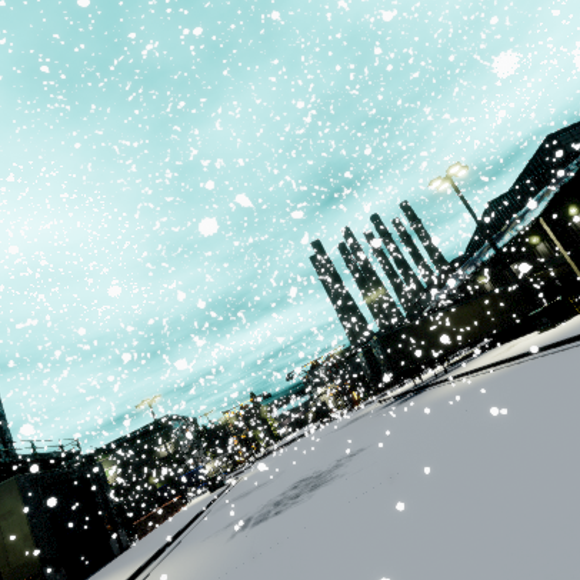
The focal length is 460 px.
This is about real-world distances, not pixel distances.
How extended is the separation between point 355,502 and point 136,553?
1560cm

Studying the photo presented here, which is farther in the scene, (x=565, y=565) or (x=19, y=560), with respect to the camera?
(x=19, y=560)

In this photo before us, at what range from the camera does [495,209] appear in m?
37.3

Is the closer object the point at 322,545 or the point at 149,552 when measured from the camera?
the point at 322,545

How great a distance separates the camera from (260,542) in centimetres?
1038

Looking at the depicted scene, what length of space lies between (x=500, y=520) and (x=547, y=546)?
100 cm

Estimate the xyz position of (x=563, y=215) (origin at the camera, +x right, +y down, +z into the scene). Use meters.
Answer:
(19.17, -5.29, 30.46)

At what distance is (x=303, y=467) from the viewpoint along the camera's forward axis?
21975 mm

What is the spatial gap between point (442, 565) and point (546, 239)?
1354 inches

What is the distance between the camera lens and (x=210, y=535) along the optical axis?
16.1 m

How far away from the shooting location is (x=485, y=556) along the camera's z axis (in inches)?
165

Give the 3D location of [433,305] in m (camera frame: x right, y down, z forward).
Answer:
(13.82, 1.32, 42.71)

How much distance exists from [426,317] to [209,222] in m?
30.1

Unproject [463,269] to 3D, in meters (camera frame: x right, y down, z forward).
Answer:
(16.48, -2.05, 41.91)

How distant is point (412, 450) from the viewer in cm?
1138

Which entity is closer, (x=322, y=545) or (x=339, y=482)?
(x=322, y=545)

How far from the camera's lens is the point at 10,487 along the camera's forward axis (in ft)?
62.6

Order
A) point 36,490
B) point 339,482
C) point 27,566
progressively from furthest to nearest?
point 36,490, point 27,566, point 339,482

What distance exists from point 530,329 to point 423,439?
93.8 ft

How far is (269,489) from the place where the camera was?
20.6m

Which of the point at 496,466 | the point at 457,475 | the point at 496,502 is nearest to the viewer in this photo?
the point at 496,502

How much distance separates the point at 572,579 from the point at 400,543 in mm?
2775

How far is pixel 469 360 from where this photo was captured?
31463 mm
